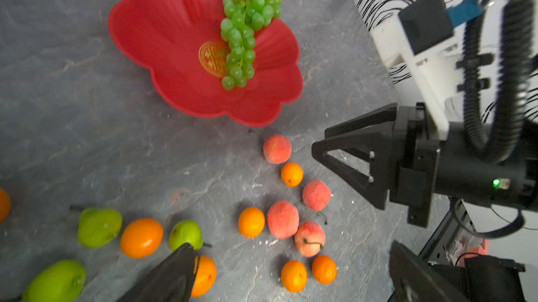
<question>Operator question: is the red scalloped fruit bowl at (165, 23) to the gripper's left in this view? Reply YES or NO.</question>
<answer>YES</answer>
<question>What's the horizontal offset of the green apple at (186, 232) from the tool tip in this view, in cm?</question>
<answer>Close to 10.7 centimeters to the left.</answer>
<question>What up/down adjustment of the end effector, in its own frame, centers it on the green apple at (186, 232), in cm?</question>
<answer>Shift 9.2 centimeters down.</answer>
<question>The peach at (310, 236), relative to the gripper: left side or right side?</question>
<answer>Right, judging by the image.</answer>
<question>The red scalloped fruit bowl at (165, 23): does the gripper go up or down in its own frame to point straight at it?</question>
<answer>Go up.</answer>
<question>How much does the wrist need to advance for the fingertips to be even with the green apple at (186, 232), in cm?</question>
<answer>8.2 centimeters in the pointing direction.</answer>
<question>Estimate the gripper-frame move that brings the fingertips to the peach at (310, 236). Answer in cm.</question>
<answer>Measured from the fingertips in the gripper's own frame, the peach at (310, 236) lies 2.4 centimeters to the right, 15.2 centimeters down and 12.5 centimeters forward.</answer>
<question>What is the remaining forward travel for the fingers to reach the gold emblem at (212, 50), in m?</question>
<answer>0.284 meters ahead.</answer>
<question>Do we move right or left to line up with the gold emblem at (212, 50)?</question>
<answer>The answer is left.</answer>
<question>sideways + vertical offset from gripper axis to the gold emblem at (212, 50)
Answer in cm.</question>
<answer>Go 12.4 centimeters to the left and 4.7 centimeters up.</answer>
